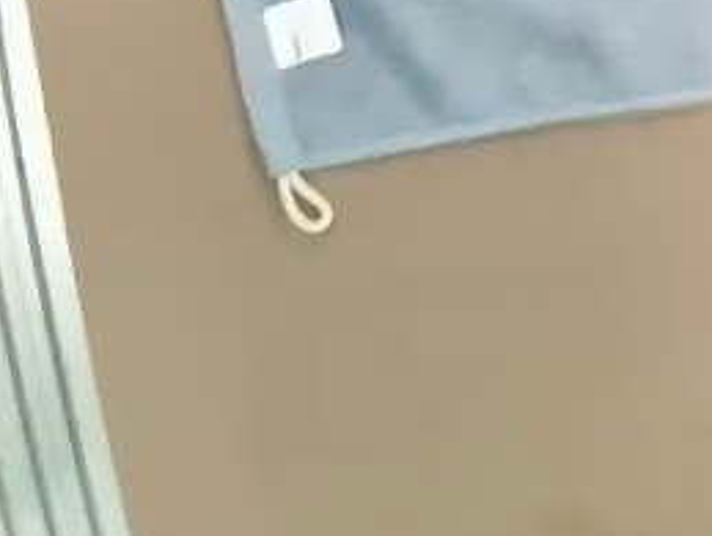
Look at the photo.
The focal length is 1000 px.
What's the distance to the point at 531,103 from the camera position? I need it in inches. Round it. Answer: 19 inches
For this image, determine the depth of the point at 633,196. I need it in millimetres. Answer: 500 millimetres
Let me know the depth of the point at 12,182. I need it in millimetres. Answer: 618 millimetres
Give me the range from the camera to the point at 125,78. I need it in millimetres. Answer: 486 millimetres
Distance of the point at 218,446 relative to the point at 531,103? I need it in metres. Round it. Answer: 0.23 metres
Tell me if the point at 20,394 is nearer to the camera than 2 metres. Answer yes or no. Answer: yes
